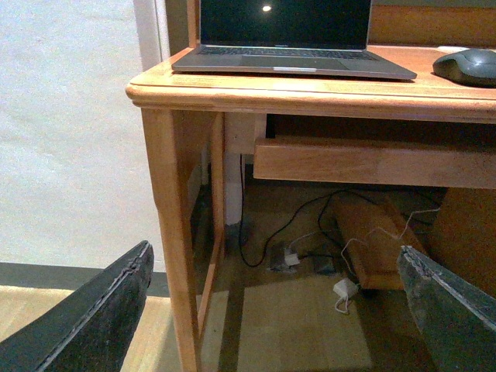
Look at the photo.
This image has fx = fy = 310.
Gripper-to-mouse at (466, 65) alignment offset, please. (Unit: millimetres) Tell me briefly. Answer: About 254 mm to the right and 16 mm up.
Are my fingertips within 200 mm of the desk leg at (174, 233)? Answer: no
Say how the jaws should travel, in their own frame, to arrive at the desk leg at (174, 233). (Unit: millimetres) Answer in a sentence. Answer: Using the gripper's own axes, the move from the fingertips to the desk leg at (174, 233) is 113 mm to the left, 207 mm down and 278 mm forward.
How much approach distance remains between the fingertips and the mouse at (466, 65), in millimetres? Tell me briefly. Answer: Approximately 314 mm.
